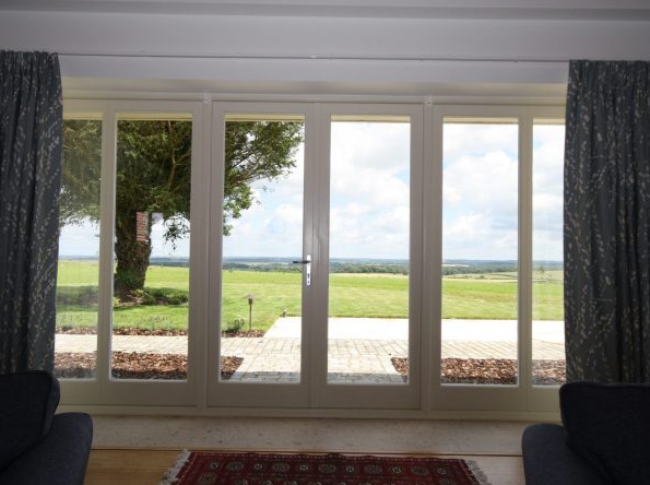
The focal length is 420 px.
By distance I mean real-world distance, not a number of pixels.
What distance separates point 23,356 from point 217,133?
1.97 metres

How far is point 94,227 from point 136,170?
0.52 metres

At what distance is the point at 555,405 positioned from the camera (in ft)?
10.1

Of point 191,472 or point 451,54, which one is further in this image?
point 451,54

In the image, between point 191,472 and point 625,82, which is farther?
point 625,82

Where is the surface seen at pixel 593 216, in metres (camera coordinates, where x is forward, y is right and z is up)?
(2.74, 1.72, 0.16)

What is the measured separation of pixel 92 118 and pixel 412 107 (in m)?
2.40

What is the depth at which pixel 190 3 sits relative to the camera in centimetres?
267

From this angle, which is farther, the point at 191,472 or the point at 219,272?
the point at 219,272

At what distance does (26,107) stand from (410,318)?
2968 millimetres

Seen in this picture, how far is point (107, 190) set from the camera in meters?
3.06

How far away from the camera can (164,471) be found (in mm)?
2253

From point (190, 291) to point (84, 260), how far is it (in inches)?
32.9

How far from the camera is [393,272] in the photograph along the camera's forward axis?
314 cm

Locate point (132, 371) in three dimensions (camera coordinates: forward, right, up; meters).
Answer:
(3.07, -1.43, -0.96)

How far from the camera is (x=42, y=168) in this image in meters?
2.66

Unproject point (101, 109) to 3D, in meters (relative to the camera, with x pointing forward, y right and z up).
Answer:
(3.10, -1.67, 0.99)

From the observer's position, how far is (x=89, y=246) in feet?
10.1

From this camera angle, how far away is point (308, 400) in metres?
3.05

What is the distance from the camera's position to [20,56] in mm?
2701

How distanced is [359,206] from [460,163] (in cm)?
82
